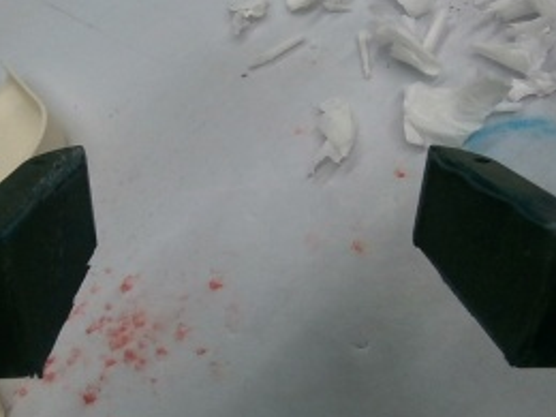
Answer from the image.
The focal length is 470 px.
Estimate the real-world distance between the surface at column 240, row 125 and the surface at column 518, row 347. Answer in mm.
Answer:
127 millimetres.
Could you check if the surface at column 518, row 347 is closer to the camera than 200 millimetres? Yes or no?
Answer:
Yes.
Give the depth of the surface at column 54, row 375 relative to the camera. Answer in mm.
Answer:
141 millimetres.
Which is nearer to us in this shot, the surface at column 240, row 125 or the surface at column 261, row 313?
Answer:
The surface at column 261, row 313.
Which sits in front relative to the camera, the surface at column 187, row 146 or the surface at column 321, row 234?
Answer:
The surface at column 321, row 234.
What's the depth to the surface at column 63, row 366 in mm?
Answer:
142 millimetres.
